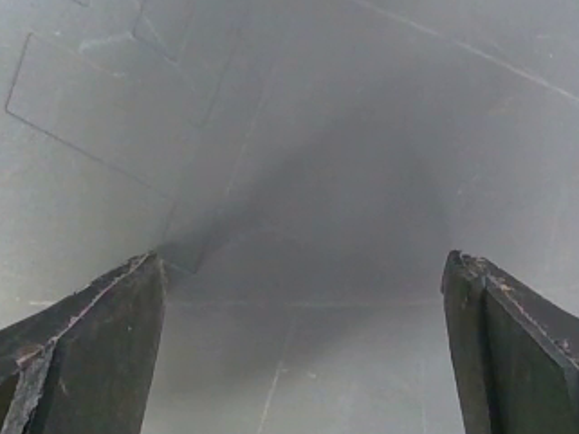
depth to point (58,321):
11 cm
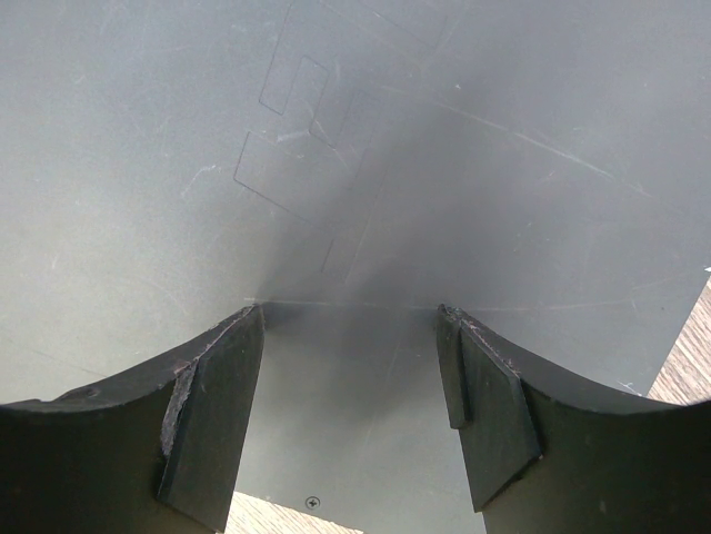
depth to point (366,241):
15 cm
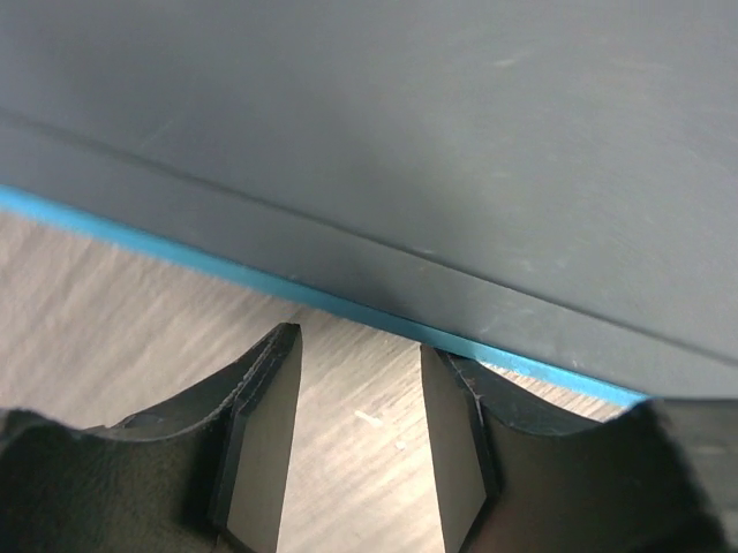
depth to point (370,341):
16 cm
